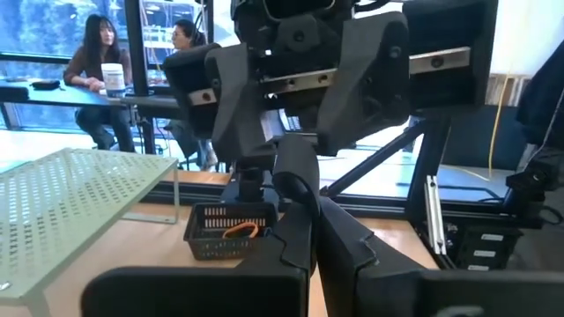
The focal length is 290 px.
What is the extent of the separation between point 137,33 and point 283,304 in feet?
3.51

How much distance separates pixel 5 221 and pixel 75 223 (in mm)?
75

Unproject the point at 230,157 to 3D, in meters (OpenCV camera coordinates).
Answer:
(-0.023, -0.002, 0.122)

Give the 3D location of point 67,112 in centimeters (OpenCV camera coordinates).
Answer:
(-234.3, -53.0, 304.5)

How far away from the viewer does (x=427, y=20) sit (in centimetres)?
14.6

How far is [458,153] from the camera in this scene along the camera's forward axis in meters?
3.01

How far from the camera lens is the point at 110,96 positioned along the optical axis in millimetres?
1753

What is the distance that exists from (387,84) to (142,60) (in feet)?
3.22

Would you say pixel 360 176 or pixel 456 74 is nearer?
pixel 456 74

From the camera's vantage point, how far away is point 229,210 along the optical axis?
1.795 ft

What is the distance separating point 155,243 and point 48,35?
3.21 metres

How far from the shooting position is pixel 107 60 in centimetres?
189.0

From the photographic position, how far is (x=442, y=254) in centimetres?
52.0

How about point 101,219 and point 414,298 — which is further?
point 101,219

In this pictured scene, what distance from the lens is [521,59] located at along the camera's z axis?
2837mm

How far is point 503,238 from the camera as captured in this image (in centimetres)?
61.6

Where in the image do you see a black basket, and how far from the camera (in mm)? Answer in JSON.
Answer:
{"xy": [228, 233], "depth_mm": 501}

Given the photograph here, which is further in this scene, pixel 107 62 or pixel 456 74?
pixel 107 62
